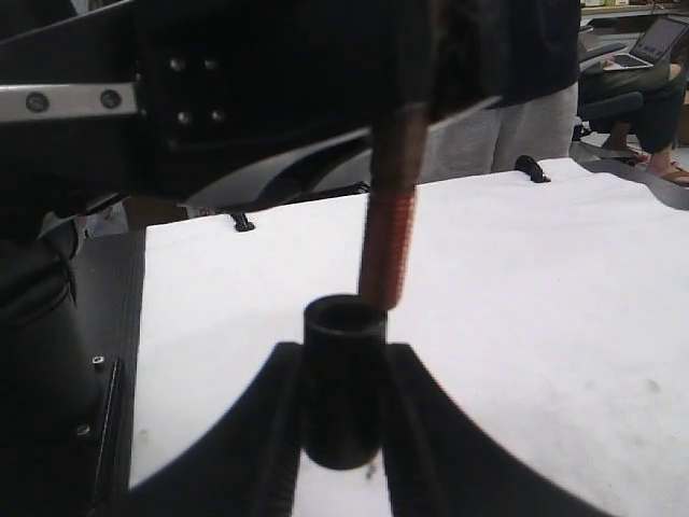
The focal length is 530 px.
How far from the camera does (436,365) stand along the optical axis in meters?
0.399

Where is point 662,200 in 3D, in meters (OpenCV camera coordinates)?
(0.377, -0.040, 0.635)

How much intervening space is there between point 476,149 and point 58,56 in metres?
0.759

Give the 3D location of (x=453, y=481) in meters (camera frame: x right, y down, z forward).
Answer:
(0.014, 0.031, 0.068)

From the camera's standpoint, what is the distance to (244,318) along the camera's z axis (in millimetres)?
470

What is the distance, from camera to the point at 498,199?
2.214 ft

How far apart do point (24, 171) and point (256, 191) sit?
54mm

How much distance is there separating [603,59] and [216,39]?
8.843 ft

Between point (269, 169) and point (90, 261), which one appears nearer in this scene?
point (269, 169)

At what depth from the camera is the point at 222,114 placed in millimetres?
125

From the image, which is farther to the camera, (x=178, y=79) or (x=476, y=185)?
(x=476, y=185)

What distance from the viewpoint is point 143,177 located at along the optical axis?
133 millimetres

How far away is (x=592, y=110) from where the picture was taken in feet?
7.998

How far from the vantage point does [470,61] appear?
0.281 feet

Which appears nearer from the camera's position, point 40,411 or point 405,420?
point 405,420

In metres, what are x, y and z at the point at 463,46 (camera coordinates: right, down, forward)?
(0.019, -0.030, 0.086)

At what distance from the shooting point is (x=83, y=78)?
0.418 ft

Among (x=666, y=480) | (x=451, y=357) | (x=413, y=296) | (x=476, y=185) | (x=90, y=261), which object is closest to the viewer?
(x=666, y=480)

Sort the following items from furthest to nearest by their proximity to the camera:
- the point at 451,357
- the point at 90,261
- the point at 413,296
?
1. the point at 90,261
2. the point at 413,296
3. the point at 451,357

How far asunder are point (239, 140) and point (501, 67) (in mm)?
60

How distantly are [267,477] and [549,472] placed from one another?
0.296 metres

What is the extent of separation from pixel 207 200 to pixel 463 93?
0.214 ft

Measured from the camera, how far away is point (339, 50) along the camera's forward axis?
86 mm
